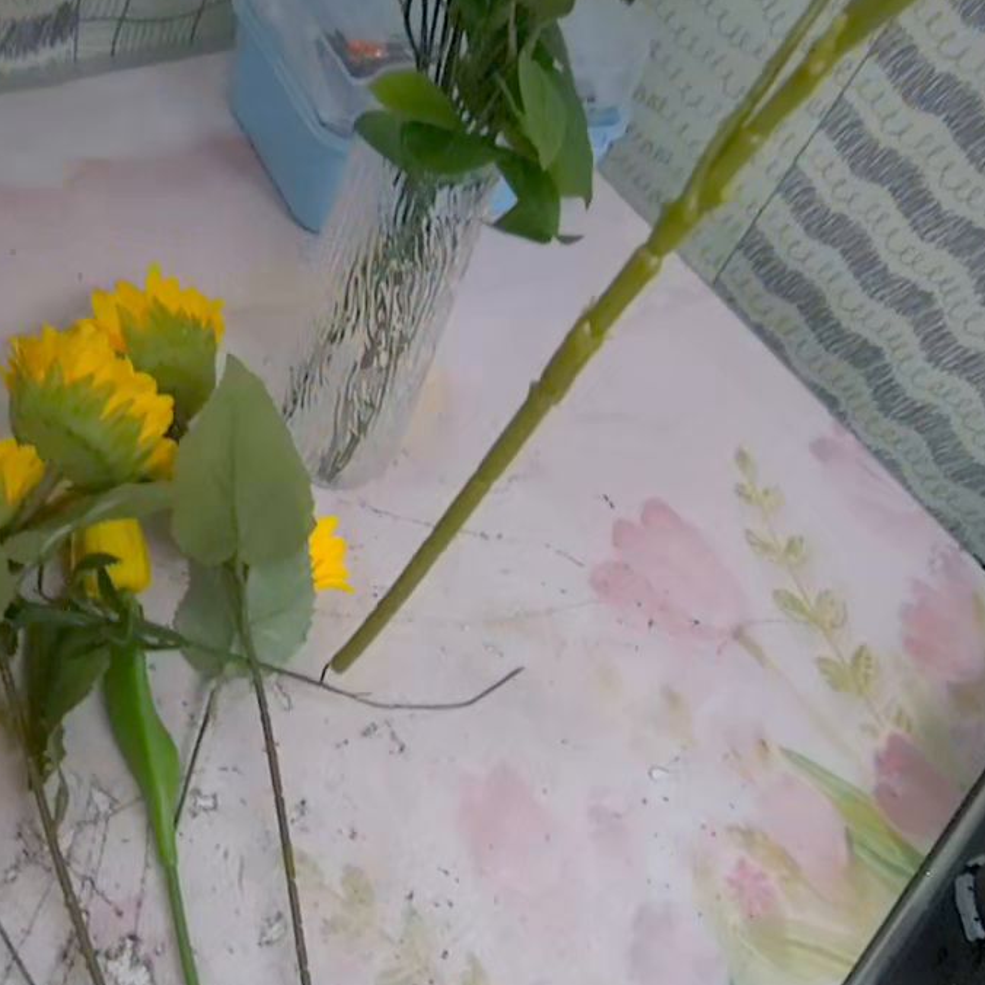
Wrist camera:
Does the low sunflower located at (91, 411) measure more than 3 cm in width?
yes
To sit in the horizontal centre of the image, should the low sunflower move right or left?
right
